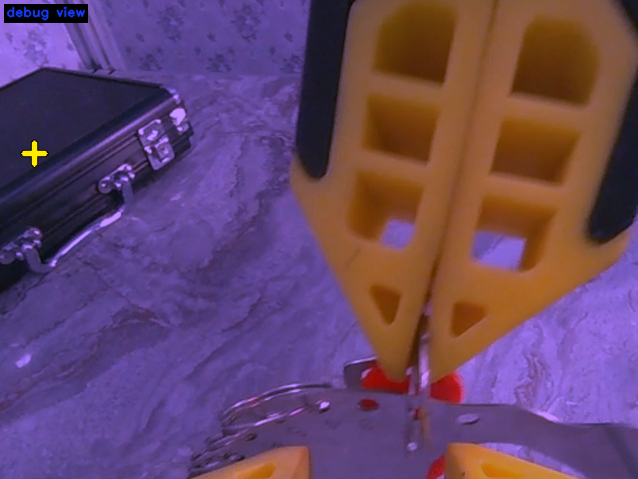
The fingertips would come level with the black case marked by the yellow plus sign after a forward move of 35.2 cm.
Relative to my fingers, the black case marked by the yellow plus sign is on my left.
